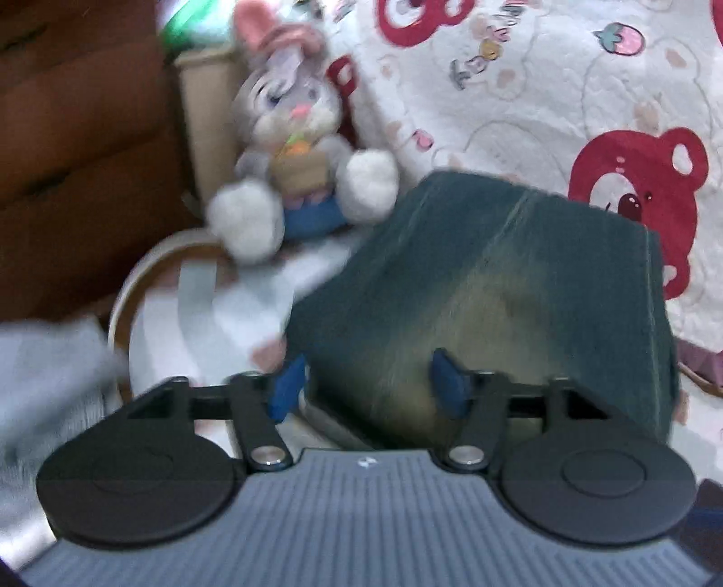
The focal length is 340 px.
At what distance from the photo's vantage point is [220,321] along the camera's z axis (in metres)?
0.402

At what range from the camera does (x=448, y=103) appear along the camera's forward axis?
50.8 centimetres

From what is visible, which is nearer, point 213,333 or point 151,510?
point 151,510

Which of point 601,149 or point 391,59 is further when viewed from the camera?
point 391,59

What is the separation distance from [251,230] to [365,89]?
35.7 centimetres

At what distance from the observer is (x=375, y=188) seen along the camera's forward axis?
514 millimetres

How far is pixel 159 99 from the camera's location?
0.331 metres

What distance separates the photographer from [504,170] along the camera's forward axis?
19.46 inches

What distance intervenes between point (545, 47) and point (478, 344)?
1.599ft

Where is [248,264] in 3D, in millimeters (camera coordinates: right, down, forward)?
(-172, -22, 477)

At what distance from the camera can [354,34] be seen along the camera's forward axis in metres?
0.555

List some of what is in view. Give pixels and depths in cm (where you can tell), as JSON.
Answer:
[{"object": "round basket", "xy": [119, 298]}, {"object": "plush rabbit", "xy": [293, 136], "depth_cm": 51.0}, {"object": "folded dark green garment", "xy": [497, 280]}]

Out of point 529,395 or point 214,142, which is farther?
point 214,142

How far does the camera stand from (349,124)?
613mm

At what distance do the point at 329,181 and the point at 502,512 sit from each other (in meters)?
0.526

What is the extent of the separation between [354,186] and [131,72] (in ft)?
1.217

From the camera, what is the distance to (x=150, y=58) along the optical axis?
0.289m

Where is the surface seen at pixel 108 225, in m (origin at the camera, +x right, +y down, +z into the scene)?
(-0.345, -0.072, 0.349)
